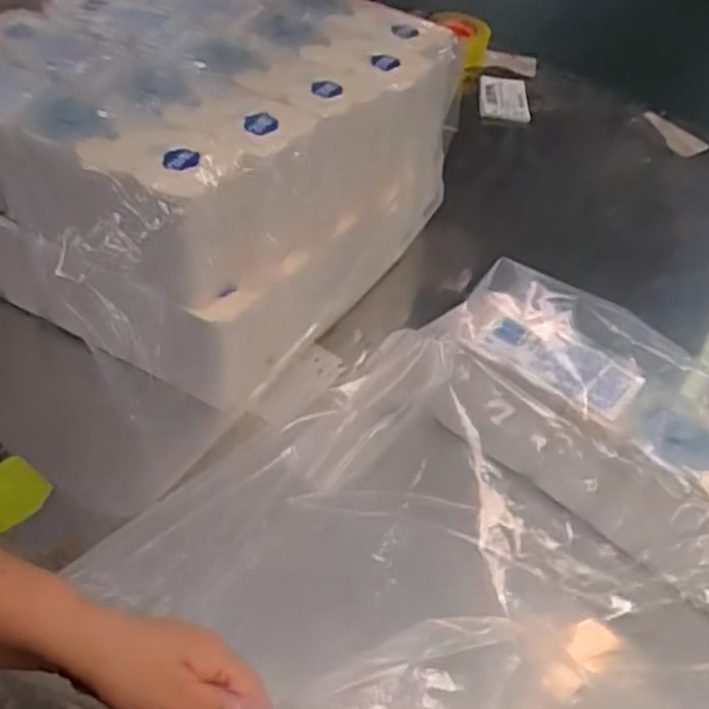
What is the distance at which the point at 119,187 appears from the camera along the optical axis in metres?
0.58

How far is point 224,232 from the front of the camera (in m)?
0.65

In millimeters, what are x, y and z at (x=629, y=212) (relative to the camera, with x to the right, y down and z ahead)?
(375, -194, 1062)

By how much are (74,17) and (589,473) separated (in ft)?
2.21

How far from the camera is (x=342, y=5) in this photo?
0.86 metres

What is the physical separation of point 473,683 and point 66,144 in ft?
1.79

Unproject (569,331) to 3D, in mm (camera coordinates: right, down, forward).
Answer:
(210, -23, 753)

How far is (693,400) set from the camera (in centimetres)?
68.6

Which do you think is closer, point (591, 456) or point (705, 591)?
point (705, 591)

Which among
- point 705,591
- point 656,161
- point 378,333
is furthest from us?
point 656,161

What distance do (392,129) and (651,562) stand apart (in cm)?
49.6

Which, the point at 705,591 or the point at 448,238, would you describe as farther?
the point at 448,238

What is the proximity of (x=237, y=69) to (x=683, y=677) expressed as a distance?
27.08 inches

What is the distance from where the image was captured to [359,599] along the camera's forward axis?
2.257 feet

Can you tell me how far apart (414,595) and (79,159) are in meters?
0.48

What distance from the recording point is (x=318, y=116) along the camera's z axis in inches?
28.13

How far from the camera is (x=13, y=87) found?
2.154 feet

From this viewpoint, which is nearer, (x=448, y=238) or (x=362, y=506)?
(x=362, y=506)

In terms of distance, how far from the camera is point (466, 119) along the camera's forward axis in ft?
4.13

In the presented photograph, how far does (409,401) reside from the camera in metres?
0.69

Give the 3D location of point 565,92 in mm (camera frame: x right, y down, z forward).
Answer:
(381, -475, 1408)

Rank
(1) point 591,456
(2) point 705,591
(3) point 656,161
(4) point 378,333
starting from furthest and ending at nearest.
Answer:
1. (3) point 656,161
2. (4) point 378,333
3. (1) point 591,456
4. (2) point 705,591

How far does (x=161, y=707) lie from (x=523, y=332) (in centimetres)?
47.7
